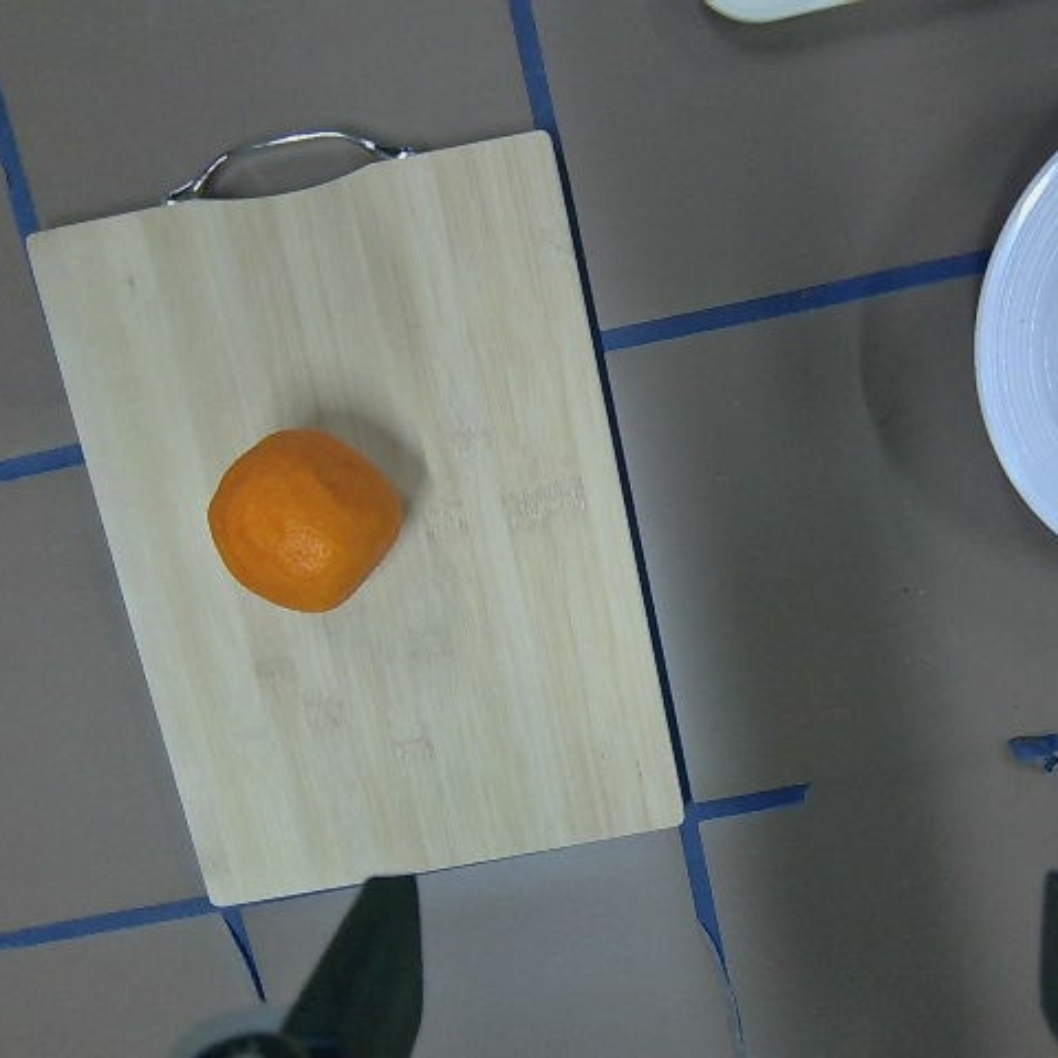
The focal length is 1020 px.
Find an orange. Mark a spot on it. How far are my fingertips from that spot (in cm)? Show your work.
Where the fingertips would meet: at (722, 899), depth ≈ 16.0 cm
Orange: at (307, 516), depth ≈ 42.0 cm
Forward = object depth − fingertip depth = 42.0 − 16.0 = 26.0 cm
Right of the fingertips ≈ -15.0 cm
Down from the fingertips ≈ -6.4 cm
Total distance = √(forward² + right² + down²) = √(26.0² + (-15.0)² + (-6.4)²) = 30.7 cm
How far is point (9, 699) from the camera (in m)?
0.505
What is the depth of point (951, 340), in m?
0.477
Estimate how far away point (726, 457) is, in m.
0.485
